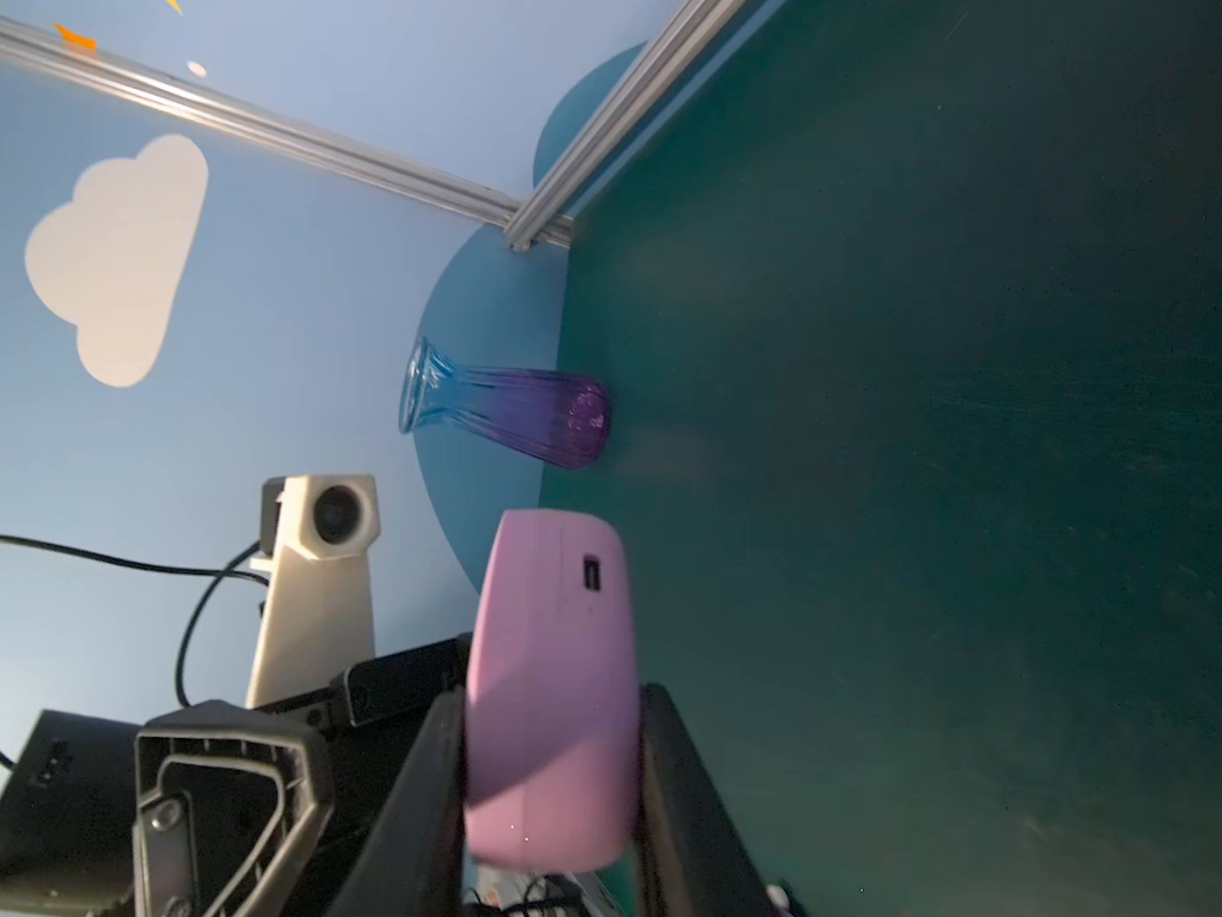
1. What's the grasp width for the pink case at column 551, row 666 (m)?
0.026 meters
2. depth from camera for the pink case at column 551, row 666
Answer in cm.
8.7 centimeters
